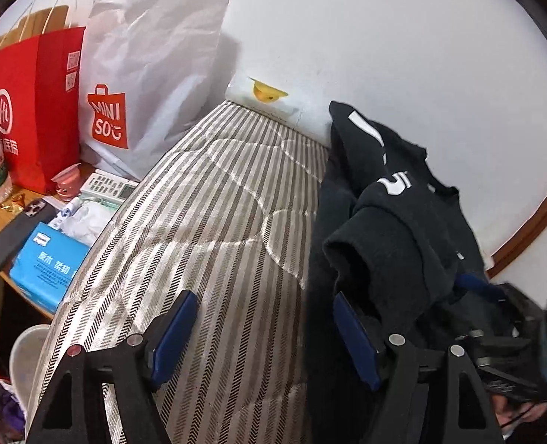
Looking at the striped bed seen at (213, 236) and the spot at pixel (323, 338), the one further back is the striped bed seen at (213, 236).
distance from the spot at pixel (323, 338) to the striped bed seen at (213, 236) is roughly 9.5 centimetres
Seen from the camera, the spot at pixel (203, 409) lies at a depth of 7.7 centimetres.
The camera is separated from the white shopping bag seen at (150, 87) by 23.1 centimetres.
